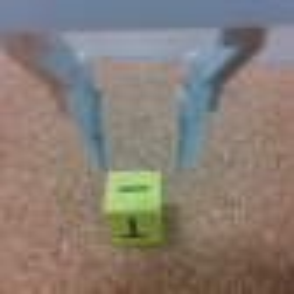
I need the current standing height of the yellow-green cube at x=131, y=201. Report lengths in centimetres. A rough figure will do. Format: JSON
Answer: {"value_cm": 4}
